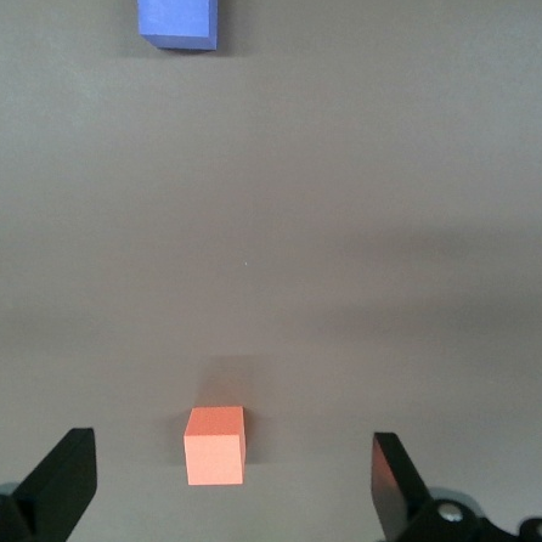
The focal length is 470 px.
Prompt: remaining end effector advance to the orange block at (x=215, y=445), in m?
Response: Something like 0.331 metres.

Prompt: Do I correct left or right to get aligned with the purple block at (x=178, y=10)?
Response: Should be left.

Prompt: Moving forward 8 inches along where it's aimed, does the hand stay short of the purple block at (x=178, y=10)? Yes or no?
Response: Yes.

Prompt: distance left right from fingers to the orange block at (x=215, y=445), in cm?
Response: Maybe 4.5 centimetres to the left.

